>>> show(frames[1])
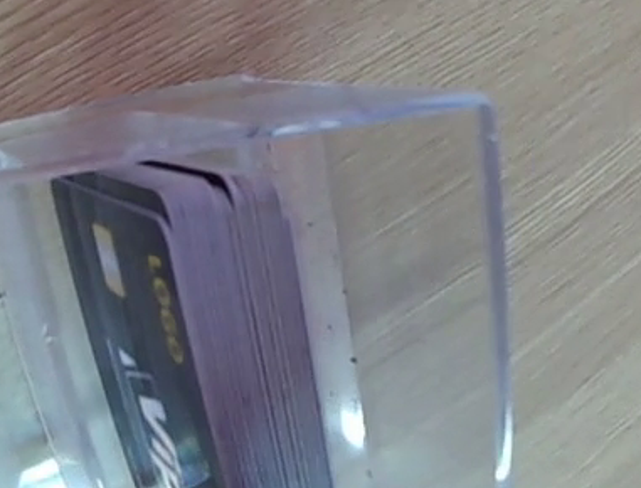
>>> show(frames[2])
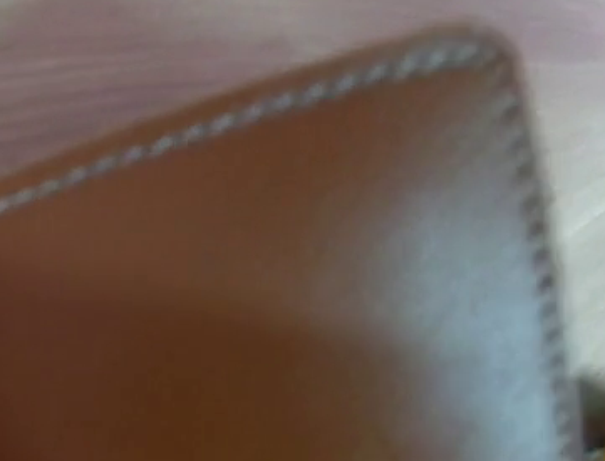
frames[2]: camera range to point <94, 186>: 71 mm.
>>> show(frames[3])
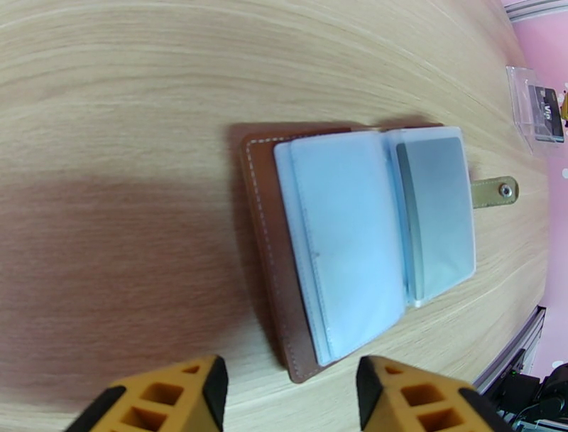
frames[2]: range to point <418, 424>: 73 mm.
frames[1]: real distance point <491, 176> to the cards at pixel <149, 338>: 100 mm.
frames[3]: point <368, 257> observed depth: 128 mm.
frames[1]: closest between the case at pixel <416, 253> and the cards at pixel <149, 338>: The cards.
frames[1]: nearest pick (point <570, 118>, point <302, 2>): Point <302, 2>.
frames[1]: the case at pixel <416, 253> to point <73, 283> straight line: 80 mm.
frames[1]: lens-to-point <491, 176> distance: 169 mm.
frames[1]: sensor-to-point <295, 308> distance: 89 mm.
